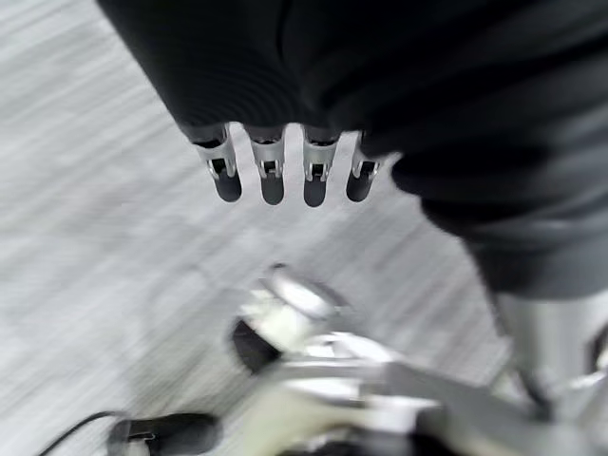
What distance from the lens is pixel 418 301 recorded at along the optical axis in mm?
675

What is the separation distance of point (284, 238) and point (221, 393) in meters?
0.318

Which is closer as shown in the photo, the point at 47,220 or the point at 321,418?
the point at 321,418

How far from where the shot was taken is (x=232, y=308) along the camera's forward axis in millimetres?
574

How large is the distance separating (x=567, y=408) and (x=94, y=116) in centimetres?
74.0

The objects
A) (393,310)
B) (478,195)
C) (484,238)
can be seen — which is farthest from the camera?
(393,310)

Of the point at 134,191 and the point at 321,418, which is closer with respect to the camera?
the point at 321,418

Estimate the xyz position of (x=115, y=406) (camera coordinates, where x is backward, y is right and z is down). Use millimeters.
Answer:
(-514, -339, 280)

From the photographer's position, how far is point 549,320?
97 mm

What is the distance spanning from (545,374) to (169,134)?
0.653m

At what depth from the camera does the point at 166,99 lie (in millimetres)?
89

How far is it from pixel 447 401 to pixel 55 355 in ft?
2.033

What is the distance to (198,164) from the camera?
58.8 centimetres

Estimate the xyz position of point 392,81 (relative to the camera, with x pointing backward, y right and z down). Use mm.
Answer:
(-56, 15, -31)

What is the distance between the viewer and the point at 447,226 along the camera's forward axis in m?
0.090

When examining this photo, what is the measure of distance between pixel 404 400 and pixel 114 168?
2.009 feet

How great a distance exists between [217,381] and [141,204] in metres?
0.360

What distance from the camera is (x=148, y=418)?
1.712 feet

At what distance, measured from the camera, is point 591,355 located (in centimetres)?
10.7

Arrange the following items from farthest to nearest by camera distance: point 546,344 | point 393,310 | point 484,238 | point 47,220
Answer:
point 393,310 → point 47,220 → point 546,344 → point 484,238

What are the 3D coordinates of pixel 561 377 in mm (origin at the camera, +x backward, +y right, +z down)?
(-113, 97, 51)

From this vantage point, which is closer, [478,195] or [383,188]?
[478,195]

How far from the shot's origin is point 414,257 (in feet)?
2.242
